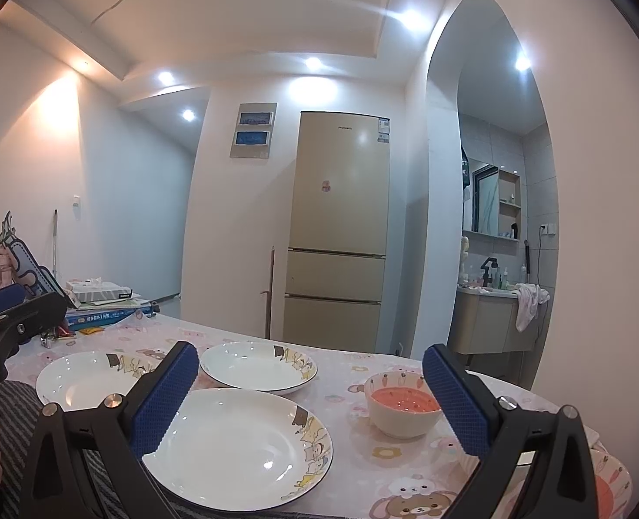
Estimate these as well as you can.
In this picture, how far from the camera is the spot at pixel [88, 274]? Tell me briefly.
About 195 centimeters.
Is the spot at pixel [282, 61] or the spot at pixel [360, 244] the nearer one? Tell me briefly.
Looks like the spot at pixel [360, 244].
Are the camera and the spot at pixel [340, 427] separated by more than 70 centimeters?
No
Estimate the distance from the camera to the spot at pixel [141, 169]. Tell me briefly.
I'd say 265 centimeters.
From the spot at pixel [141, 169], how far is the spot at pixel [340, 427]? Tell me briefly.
About 351 centimeters apart.
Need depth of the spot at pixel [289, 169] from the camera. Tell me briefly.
The spot at pixel [289, 169] sits about 192 centimeters away.
